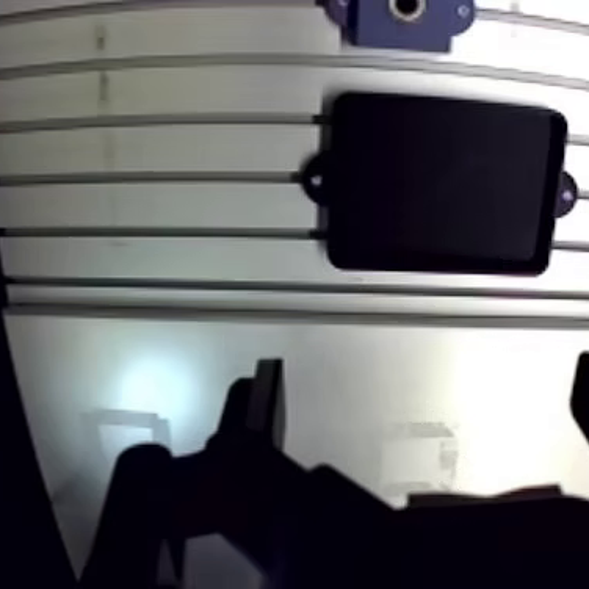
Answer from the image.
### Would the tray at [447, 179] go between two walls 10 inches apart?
yes

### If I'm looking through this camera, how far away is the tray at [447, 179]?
19.5 inches

